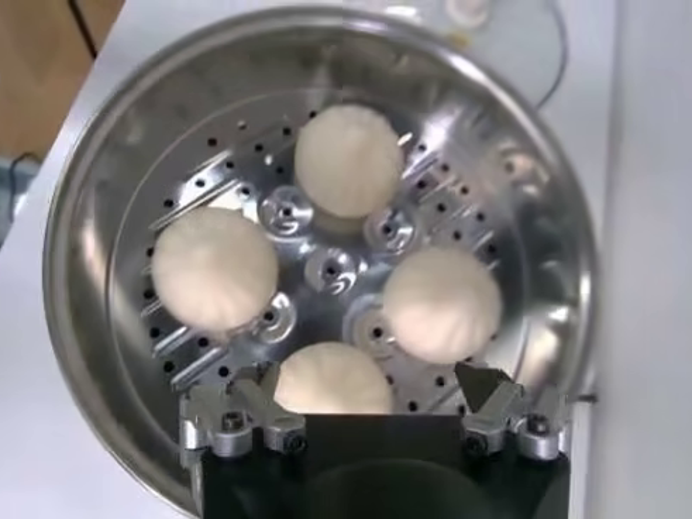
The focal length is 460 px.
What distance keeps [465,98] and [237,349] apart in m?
0.227

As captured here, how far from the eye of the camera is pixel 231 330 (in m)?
0.297

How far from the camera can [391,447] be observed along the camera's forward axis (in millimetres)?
148

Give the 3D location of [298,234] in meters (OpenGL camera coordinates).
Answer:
(-0.033, 0.017, -0.321)

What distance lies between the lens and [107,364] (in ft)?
0.847

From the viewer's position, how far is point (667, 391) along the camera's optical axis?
38.9 cm

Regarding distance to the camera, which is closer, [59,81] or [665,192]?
[665,192]

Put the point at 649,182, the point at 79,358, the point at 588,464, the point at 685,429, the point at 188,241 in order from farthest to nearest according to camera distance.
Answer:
the point at 649,182, the point at 588,464, the point at 685,429, the point at 188,241, the point at 79,358

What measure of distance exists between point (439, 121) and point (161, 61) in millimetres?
197

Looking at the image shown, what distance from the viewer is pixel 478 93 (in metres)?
0.304

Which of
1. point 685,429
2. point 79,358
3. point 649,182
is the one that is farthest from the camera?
point 649,182

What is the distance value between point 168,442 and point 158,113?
0.651 ft

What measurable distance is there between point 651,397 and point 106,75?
2.071ft

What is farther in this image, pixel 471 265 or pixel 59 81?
pixel 59 81

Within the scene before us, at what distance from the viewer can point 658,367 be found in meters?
0.406

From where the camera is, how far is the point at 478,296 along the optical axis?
0.276m

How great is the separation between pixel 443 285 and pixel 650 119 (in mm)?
405

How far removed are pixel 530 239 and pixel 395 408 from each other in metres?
0.146

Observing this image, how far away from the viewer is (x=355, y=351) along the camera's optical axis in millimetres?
277

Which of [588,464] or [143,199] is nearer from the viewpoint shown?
[143,199]

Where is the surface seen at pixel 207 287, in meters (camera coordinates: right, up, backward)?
(-0.079, -0.016, -0.265)

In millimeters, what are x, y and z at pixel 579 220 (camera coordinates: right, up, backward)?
(136, 22, -266)

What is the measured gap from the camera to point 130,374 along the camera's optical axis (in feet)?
0.886
